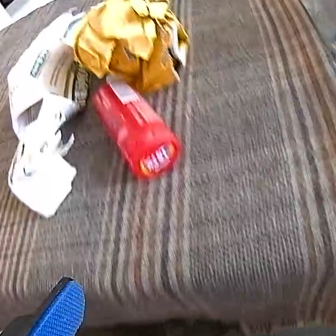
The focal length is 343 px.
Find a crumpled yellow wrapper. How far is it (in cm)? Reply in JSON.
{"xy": [136, 38], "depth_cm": 20.0}
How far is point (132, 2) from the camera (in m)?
0.201
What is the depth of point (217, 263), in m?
0.176
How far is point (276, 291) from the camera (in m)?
0.185
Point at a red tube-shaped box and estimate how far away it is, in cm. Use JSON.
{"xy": [139, 132], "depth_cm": 20.3}
